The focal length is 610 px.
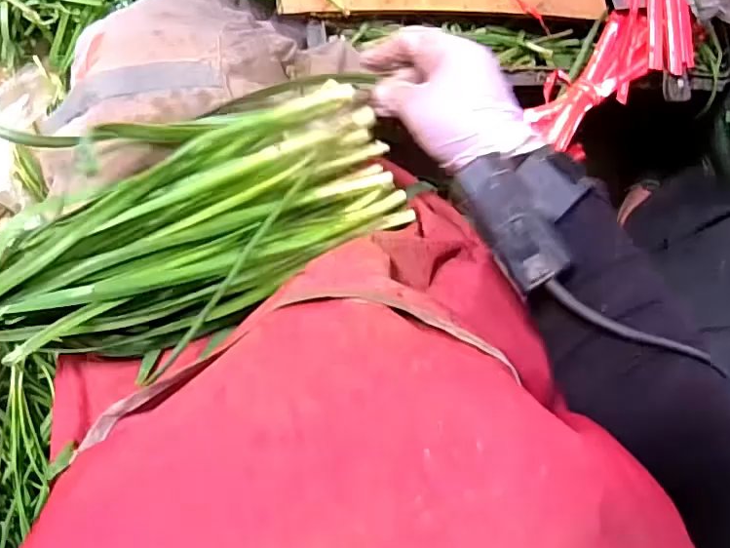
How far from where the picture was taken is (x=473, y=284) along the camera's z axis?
0.375 meters

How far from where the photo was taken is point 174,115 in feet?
1.172

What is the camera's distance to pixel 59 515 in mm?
205

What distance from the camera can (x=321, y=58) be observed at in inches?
17.41

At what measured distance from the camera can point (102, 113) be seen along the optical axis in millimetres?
354

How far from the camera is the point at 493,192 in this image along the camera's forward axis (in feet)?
0.944

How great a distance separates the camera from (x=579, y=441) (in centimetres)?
20.6

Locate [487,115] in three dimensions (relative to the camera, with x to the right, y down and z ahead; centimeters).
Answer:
(7.4, -9.1, 34.0)

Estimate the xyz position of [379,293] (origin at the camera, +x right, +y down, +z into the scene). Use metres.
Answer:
(0.007, 0.009, 0.300)

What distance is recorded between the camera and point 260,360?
0.849 ft

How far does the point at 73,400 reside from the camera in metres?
0.368

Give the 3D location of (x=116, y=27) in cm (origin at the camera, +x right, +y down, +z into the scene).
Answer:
(-17.4, -18.1, 38.5)
